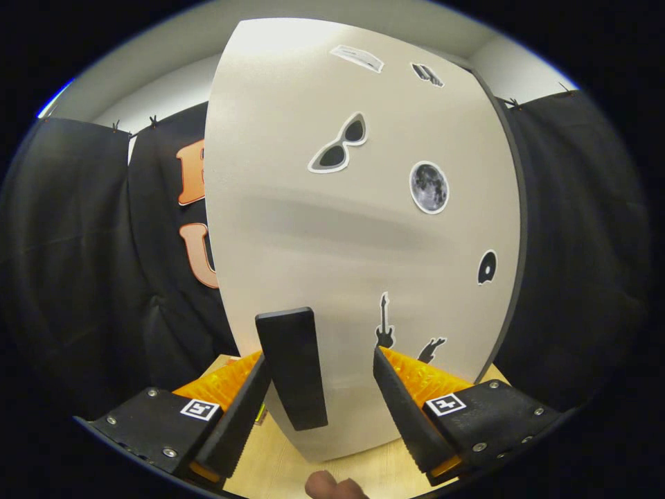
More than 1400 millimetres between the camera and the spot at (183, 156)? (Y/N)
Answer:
N
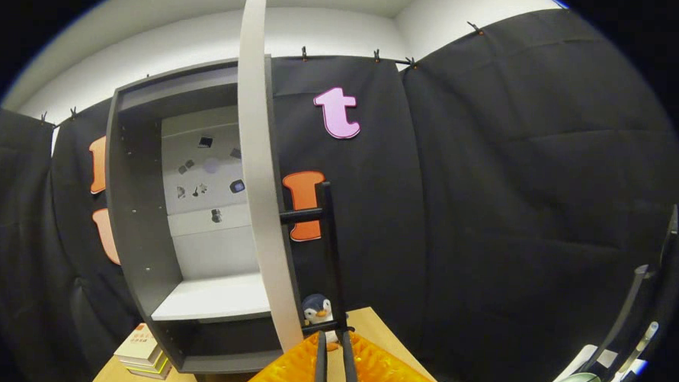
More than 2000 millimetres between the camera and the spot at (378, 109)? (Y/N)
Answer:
N
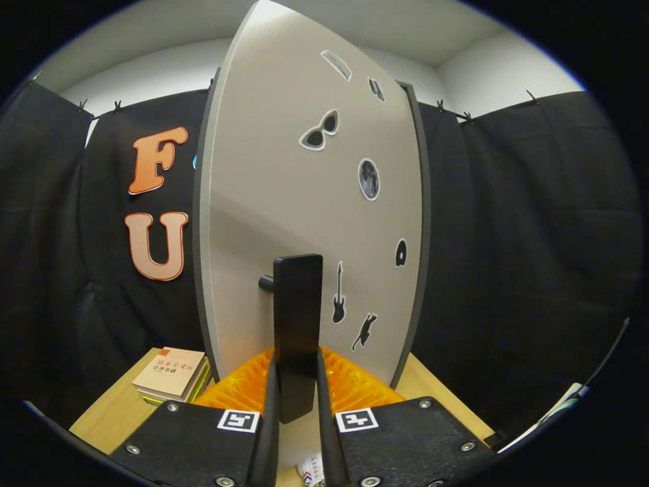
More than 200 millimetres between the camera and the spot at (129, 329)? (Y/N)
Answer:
Y
